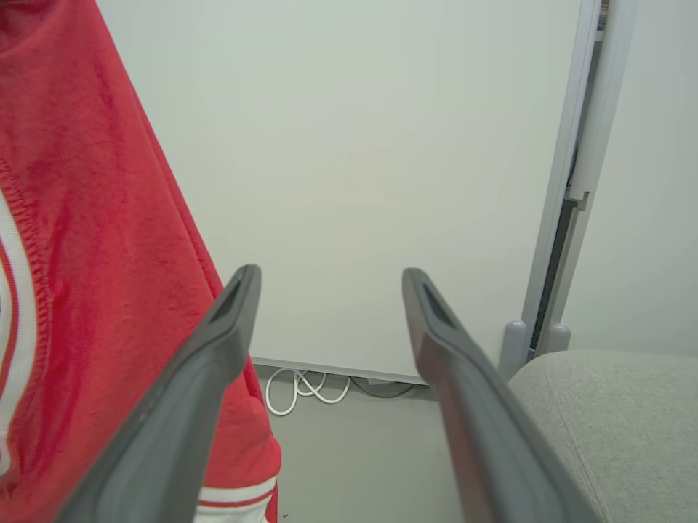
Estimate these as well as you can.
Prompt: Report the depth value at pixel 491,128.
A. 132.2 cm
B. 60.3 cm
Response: B

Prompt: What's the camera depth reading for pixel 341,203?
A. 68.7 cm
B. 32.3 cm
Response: A

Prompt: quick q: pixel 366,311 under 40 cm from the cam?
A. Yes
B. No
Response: B

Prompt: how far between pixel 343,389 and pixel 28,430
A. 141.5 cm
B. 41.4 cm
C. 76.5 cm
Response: C

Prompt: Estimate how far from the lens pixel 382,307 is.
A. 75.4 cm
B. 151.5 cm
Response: A

